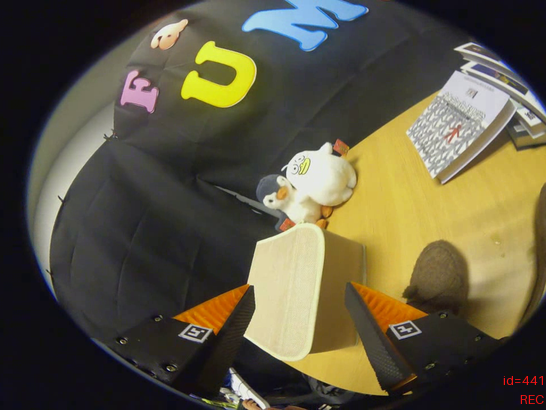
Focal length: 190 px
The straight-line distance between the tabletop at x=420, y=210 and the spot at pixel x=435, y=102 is twenty-eight centimetres.
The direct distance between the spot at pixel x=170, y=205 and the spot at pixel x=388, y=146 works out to one hundred seven centimetres.
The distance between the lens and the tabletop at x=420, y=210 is twenty-seven centimetres.
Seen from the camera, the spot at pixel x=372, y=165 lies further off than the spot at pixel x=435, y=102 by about twenty-five centimetres.
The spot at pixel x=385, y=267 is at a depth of thirty centimetres.
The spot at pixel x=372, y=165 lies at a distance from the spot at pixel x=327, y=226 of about twenty-five centimetres.
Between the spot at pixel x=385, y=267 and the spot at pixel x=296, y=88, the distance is sixty-six centimetres.
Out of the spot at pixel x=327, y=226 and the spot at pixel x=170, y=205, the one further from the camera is the spot at pixel x=170, y=205.
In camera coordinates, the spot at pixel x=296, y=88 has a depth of fifty-three centimetres.
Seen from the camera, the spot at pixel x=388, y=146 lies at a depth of forty-two centimetres.
